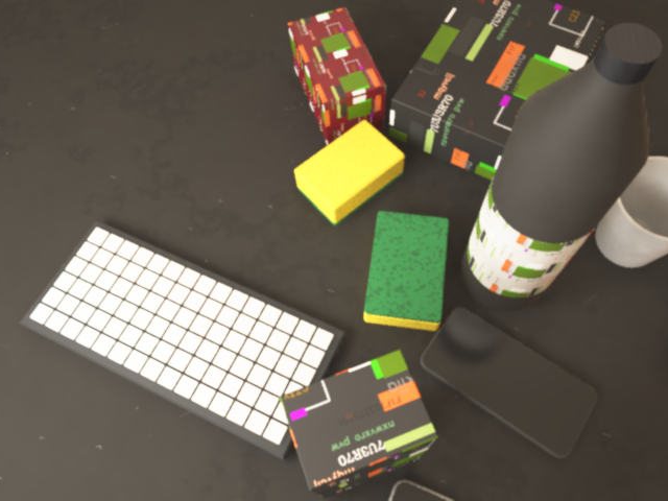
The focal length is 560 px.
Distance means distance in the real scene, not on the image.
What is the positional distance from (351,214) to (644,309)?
12.38 inches

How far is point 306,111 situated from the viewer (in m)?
0.682

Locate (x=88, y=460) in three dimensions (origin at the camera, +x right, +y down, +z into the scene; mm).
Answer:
(-225, 193, 519)

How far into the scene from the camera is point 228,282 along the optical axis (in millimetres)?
574

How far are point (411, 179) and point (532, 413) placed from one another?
27.8cm

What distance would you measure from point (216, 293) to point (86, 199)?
20.6 centimetres

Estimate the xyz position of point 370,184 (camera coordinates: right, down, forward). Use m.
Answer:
(0.038, -0.070, 0.593)

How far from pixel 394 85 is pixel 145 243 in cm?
35.1

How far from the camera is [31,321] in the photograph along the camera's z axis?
0.565 m

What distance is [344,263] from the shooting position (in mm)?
592

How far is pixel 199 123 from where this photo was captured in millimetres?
681

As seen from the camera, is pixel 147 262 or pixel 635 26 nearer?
pixel 635 26

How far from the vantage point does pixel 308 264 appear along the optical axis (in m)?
0.593

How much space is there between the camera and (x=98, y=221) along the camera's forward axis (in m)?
0.612

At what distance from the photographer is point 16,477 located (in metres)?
0.516

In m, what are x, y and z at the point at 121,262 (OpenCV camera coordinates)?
(-0.220, 0.012, 0.586)

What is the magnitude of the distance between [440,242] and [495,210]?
129mm

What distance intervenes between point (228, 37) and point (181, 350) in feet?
1.396

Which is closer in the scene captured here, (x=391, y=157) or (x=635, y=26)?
(x=635, y=26)

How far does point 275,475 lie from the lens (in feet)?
1.657
